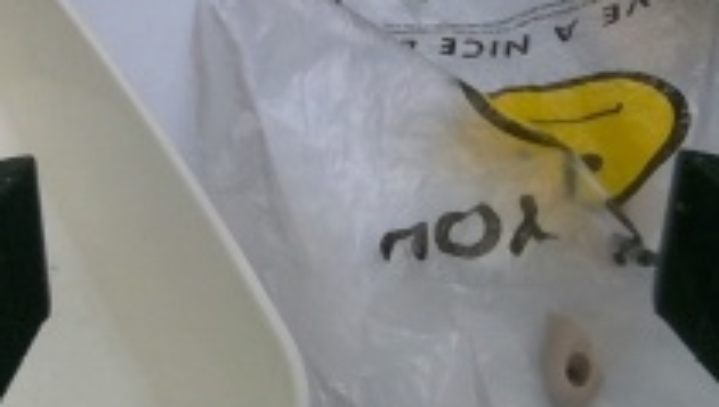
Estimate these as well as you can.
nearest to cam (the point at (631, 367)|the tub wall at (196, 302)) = the tub wall at (196, 302)
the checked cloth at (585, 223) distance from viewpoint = not visible
